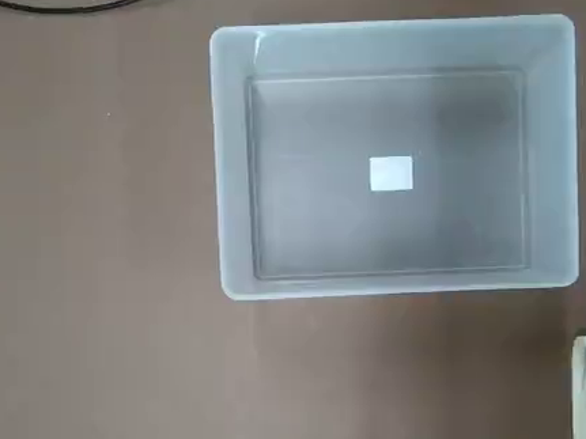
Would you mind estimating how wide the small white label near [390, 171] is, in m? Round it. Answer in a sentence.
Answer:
A gripper closing on the small white label near [390, 171] needs an opening of about 0.04 m.
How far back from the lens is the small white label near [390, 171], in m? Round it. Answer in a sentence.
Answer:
In this image, the depth of the small white label near [390, 171] is roughly 0.57 m.
